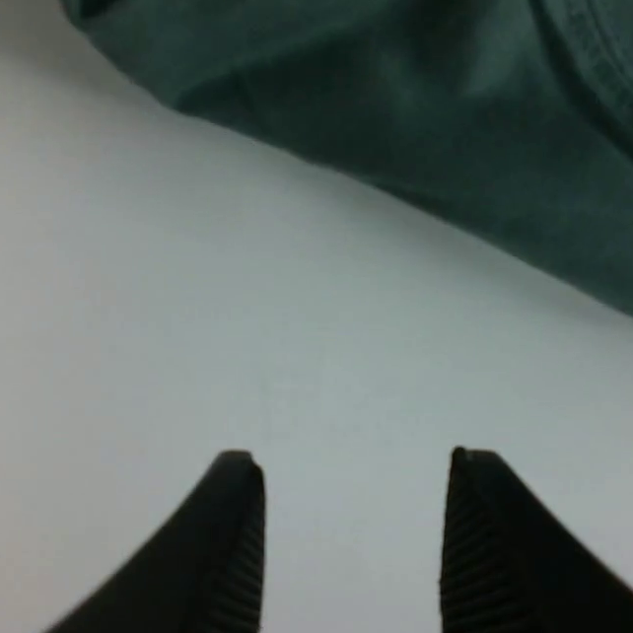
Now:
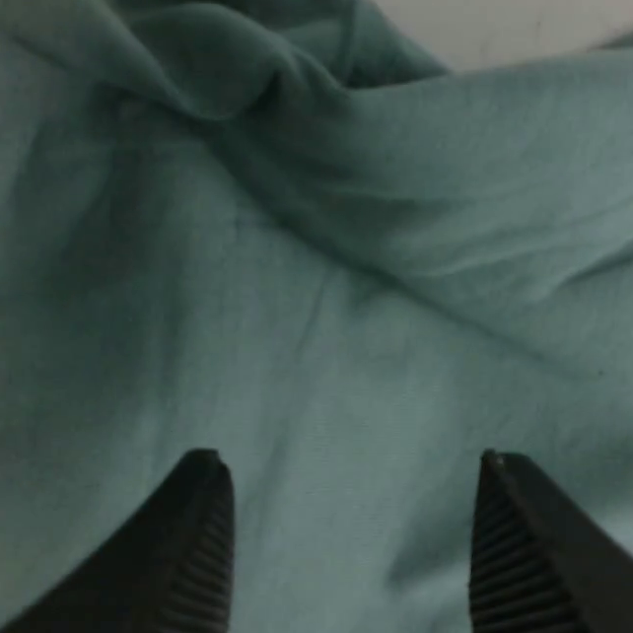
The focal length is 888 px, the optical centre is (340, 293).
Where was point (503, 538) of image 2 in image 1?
on the gripper
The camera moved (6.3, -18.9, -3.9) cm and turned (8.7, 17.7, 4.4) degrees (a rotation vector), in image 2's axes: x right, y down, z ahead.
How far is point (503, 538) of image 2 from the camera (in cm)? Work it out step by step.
Same point in image 1: it moves with the camera, so can't triangulate
Depth by eye ≈ 10.3 cm
